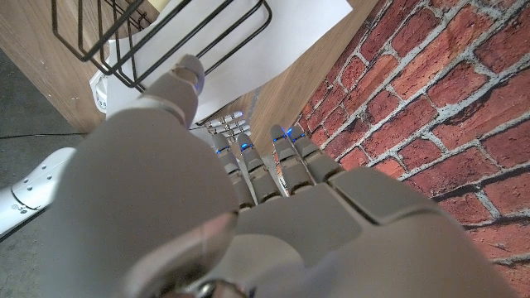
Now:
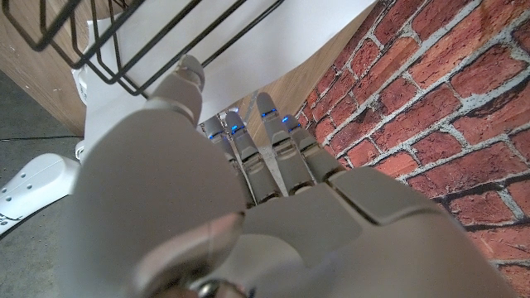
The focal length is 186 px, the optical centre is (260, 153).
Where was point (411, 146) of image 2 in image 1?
[398, 153]
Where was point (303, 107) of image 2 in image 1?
[299, 118]
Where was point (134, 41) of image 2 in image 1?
[148, 56]
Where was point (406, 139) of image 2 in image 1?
[392, 146]
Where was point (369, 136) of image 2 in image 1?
[360, 145]
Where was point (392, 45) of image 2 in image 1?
[376, 61]
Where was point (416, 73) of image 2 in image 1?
[398, 86]
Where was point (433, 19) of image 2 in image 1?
[409, 39]
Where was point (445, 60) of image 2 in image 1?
[421, 75]
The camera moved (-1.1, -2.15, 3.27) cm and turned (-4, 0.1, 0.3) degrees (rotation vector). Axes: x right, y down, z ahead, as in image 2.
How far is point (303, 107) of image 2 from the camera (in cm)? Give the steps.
In image 1: (299, 118)
Lens distortion: small
Corrected for the turn = (299, 118) rotated by (4, -0.1, -0.3) degrees = (299, 104)
Shift in x = 299 - 303 = -4 px, too small to triangulate
Depth by eye ≈ 77.5 cm
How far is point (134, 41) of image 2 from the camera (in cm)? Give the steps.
In image 1: (148, 56)
Lens distortion: small, but non-square pixels can throw off triangulation
Depth by eye ≈ 20.4 cm
